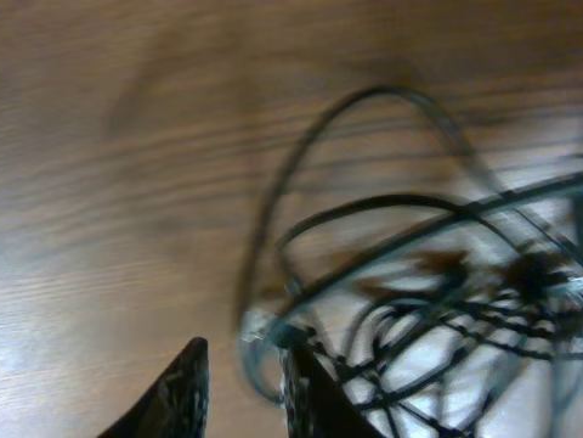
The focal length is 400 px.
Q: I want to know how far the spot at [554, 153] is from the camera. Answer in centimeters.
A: about 16.8 cm
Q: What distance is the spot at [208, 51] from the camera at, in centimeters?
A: about 12.4 cm
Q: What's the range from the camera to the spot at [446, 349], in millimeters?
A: about 206 mm
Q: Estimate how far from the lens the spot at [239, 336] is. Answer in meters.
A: about 0.176 m
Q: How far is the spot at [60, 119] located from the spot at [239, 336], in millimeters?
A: about 114 mm
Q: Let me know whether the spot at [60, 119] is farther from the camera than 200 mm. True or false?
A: false
